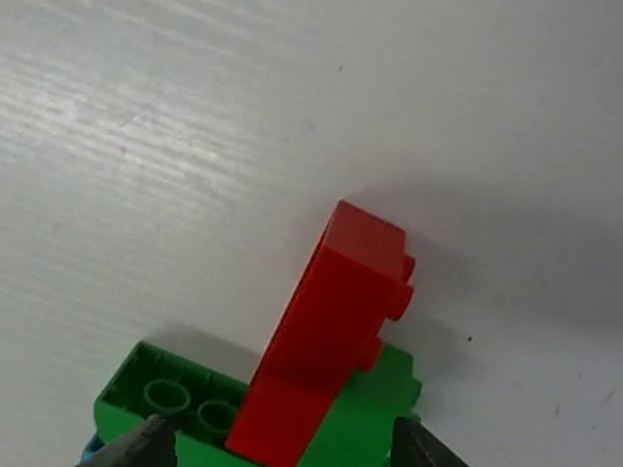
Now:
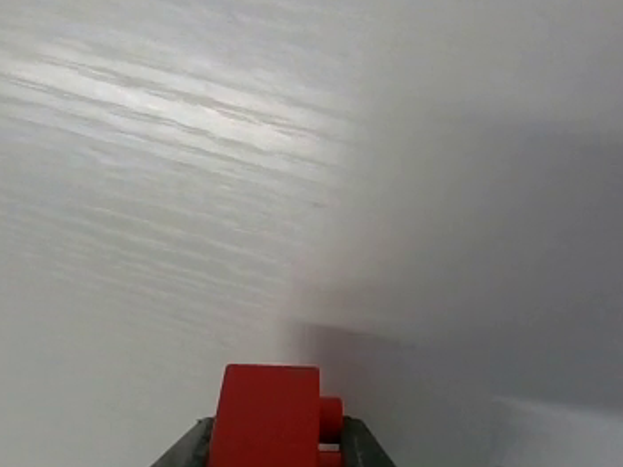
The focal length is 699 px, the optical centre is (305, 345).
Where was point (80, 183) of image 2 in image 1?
[108, 26]
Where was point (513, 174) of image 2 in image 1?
[503, 32]
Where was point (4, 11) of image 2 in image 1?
out of view
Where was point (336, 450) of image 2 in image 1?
on the gripper
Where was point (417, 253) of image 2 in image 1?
[414, 106]
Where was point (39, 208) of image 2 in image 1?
[61, 51]
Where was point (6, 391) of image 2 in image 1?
out of view
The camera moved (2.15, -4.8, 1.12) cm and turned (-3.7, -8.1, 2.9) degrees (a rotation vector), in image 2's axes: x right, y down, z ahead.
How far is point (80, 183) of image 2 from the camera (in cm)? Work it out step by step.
Same point in image 1: (108, 26)
Lens distortion: small
Corrected for the turn = (108, 26) rotated by (3.7, 8.1, -2.9) degrees = (190, -11)
Parallax in y = -11 - 183 = -194 px
Pixels from centre = -11 - 345 = -356 px
Depth = (focal length · move down - pixels from centre · move ahead) / parallax = (699 · (-4.8) - (-356) · 1.12) / (-194) = (-3355.2 - (-398.72)) / (-194) = -2956.48 / (-194) = 15.2 cm
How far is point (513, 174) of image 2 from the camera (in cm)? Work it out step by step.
Same point in image 1: (503, 32)
Lens distortion: small
Corrected for the turn = (503, 32) rotated by (3.7, 8.1, -2.9) degrees = (605, -55)
Parallax in y = -55 - 174 = -229 px
Pixels from centre = -55 - 345 = -400 px
Depth = (focal length · move down - pixels from centre · move ahead) / parallax = (699 · (-4.8) - (-400) · 1.12) / (-229) = (-3355.2 - (-448)) / (-229) = -2907.2 / (-229) = 12.7 cm
